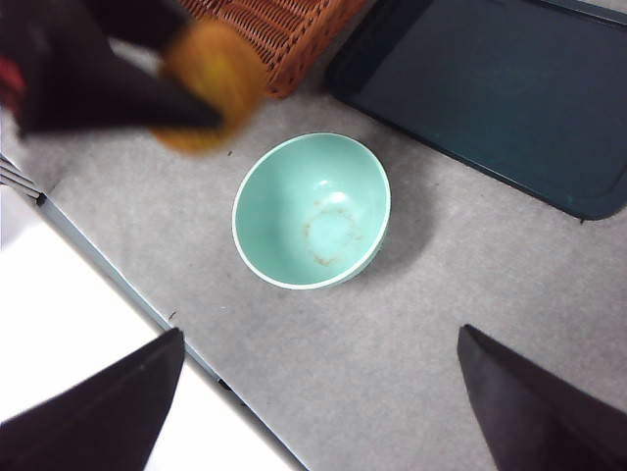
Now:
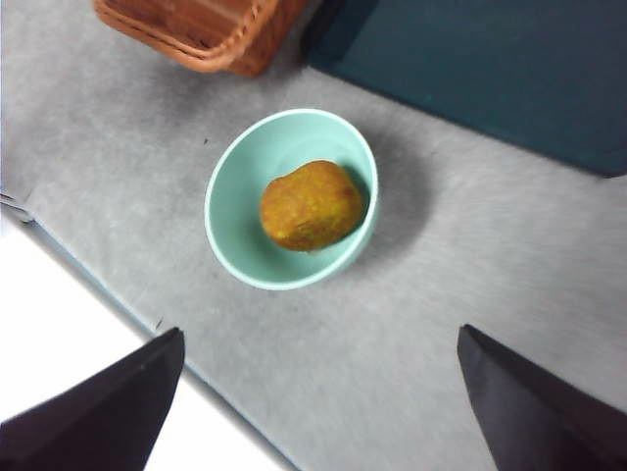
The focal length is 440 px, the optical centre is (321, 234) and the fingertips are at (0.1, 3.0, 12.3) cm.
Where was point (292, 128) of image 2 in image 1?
[316, 148]
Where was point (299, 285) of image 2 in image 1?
[312, 287]
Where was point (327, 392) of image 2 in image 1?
[324, 387]
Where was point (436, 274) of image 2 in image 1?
[430, 290]
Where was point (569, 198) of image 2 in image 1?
[552, 235]
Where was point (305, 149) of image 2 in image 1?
[325, 169]
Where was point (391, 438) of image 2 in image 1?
[378, 431]
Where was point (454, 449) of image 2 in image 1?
[432, 442]
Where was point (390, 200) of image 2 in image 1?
[395, 222]
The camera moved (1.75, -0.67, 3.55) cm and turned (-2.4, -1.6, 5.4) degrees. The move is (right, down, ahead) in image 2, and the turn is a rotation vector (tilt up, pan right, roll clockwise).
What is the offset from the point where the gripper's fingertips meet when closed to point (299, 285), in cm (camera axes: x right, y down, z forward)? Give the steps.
Same point in image 1: (312, 287)
Lens distortion: small
With the camera's turn undone = (312, 287) rotated by (2.4, 1.6, -5.4) degrees = (328, 268)
Parallax in x = 328 - 299 = 29 px
Pixels from centre = 328 - 321 = 7 px
Depth = (focal length · move right - pixels from centre · move ahead) / parallax = (440 · 1.75 - 7 · 3.55) / 29 = (770 - 24.85) / 29 = 745.15 / 29 = 25.7 cm
Right of the camera = (x - centre x) · depth / focal length = (299 - 321) · 25.7 / 440 = -1.3 cm
Down from the camera = (y - centre y) · depth / focal length = (285 - 234) · 25.7 / 440 = 3.0 cm
Offset = (right, down, depth) - fingertips = (-1.3, 3.0, 25.7) - (0.1, 3.0, 12.3) = (-1.4, 0.0, 13.4) cm
Between the fingers? no
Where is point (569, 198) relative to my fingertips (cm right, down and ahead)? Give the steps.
Same point in image 1: (552, 235)
Lens distortion: small
With the camera's turn undone = (552, 235) rotated by (2.4, 1.6, -5.4) degrees = (567, 194)
Parallax in y = 194 - 198 = -4 px, too small to triangulate
Estimated depth ≈ 27.1 cm
Right of the camera ≈ 15.1 cm
Down from the camera ≈ -2.2 cm
Offset = (right, down, depth) - fingertips = (15.1, -2.2, 27.1) - (0.1, 3.0, 12.3) = (15.0, -5.2, 14.8) cm
Between the fingers? no
